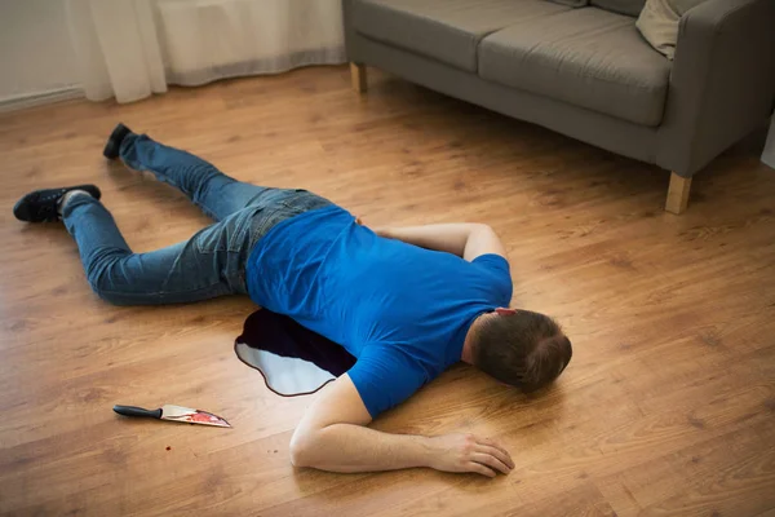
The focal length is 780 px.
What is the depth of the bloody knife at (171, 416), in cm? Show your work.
Opposite edges: (113, 406), (225, 420)
Actual size across the line of sight: about 26.8 cm
Apparent size = sqrt((225 - 113)^2 + (420 - 406)^2) = 113 px
Depth = focal length * actual size / apparent size = 780 * 26.8 / 113 = 185.0 cm
